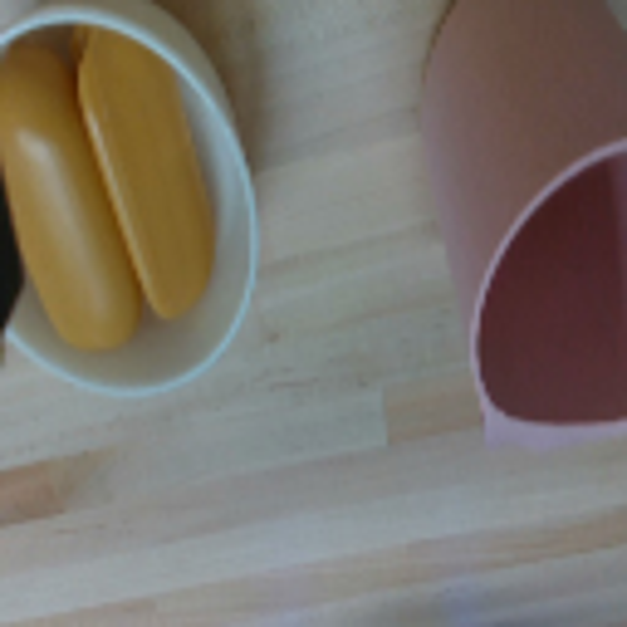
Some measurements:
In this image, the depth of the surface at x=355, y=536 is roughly 40 cm.
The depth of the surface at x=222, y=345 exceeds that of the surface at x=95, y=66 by 4 cm.
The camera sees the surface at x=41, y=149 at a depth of 22 cm.
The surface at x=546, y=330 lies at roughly 23 cm from the camera.
